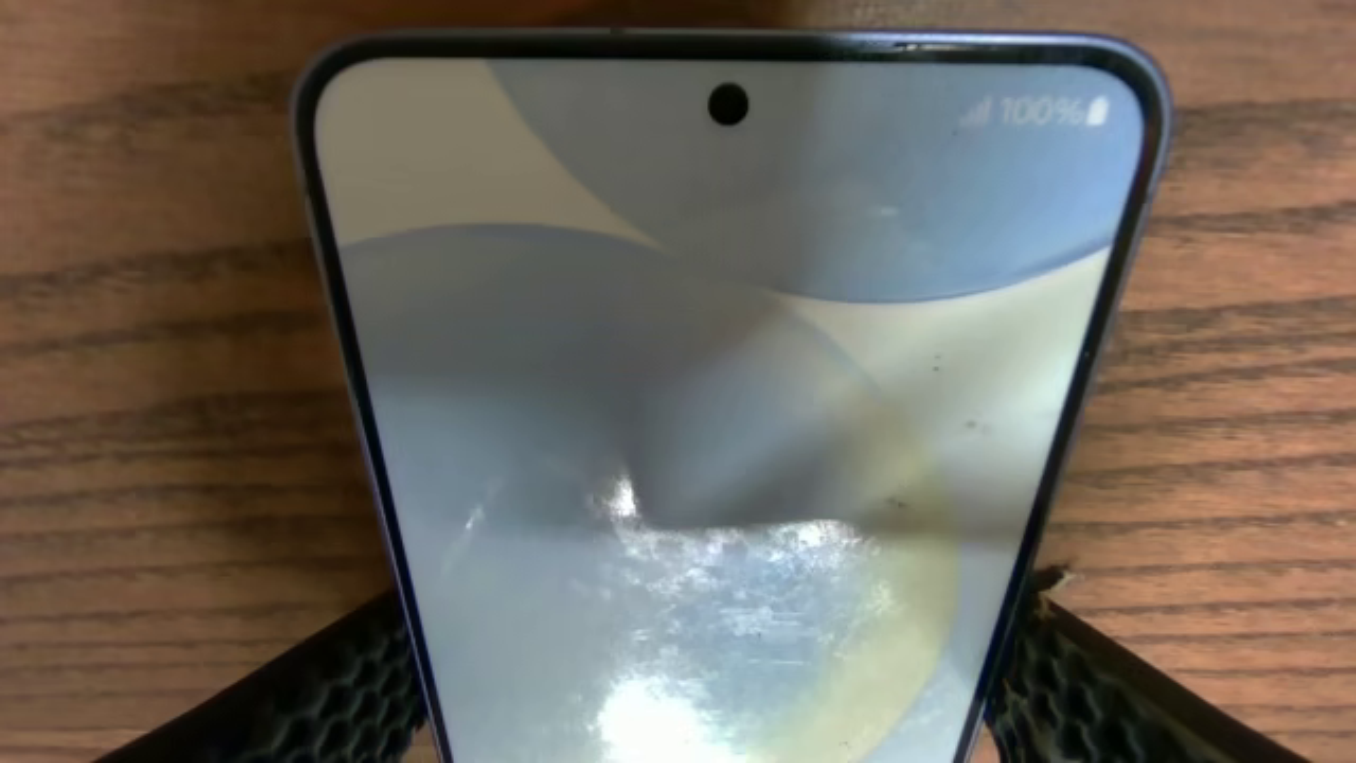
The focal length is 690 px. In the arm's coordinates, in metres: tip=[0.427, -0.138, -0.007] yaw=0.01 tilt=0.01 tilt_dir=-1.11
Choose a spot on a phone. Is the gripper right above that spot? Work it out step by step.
Phone: pixel (727, 261)
Where the gripper would land: (673, 627)
Offset right in the picture ≈ 0.005 m
Offset up in the picture ≈ 0.055 m
Picture right, in the arm's axes = (cos(yaw), sin(yaw)) = (cos(0.01), sin(0.01)) = (1.000, 0.010)
Picture up, in the arm's axes = (-sin(yaw), cos(yaw)) = (-0.010, 1.000)
Move = offset right * picture right + offset up * picture up = 0.005 * (1.000, 0.010) + 0.055 * (-0.010, 1.000) = (0.004, 0.055) m
Goal = tip + move = (0.427, -0.138) + (0.004, 0.055) = (0.431, -0.083) m
Distance to move = sqrt(0.004^2 + 0.055^2) = 0.055 m
Lined up (within 0.02 m)? 0.055 >= 0.02, so no
